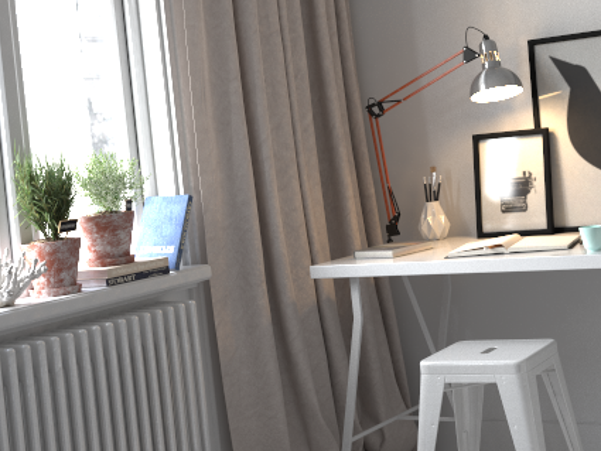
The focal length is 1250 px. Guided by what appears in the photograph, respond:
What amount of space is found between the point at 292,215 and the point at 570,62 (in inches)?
39.0

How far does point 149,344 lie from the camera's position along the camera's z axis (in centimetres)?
337

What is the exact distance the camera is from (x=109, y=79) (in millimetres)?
3653

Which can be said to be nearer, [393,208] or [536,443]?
[536,443]

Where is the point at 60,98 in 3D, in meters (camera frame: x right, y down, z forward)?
(-0.66, -0.35, 3.49)

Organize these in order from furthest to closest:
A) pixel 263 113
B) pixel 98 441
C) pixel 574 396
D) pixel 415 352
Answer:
1. pixel 415 352
2. pixel 574 396
3. pixel 263 113
4. pixel 98 441

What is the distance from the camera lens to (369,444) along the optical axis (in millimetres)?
4148

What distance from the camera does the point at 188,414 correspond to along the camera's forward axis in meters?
3.51

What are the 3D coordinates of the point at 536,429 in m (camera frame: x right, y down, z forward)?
(0.60, 0.52, 3.23)

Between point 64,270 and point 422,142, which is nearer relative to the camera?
point 64,270

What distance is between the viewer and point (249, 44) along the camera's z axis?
12.4 ft

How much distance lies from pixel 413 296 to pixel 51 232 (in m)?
1.21

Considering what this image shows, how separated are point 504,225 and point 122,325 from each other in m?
1.32

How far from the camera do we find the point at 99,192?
11.1 ft

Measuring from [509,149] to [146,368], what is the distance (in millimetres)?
1361

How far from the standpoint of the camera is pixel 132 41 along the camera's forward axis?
367 centimetres

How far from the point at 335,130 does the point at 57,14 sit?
3.38ft

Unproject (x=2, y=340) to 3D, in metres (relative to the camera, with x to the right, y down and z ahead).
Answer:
(-0.73, 0.28, 3.13)

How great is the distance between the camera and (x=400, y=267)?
3551 mm

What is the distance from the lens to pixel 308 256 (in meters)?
3.95

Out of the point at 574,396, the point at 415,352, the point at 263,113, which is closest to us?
the point at 263,113

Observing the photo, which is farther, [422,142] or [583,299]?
[422,142]

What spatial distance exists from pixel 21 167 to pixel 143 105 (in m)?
0.58
